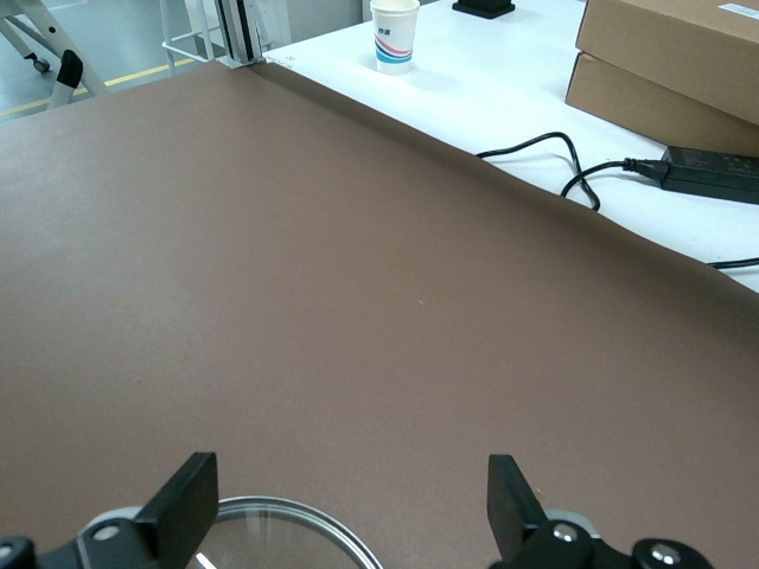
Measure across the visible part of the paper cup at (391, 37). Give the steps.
Actual size ≈ 5.5 cm
Endpoints: (375, 37), (413, 37)
Size in the image = 413 − 375 = 38 px
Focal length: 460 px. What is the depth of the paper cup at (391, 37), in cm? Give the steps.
Depth = focal length × actual size / size in the image = 460 × 5.5 / 38 = 66.6 cm
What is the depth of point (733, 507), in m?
0.26
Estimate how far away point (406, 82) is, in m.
0.68
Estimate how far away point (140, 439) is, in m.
0.28
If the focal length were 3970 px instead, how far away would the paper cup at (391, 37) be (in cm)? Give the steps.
Depth = focal length × actual size / size in the image = 3970 × 5.5 / 38 = 574.6 cm
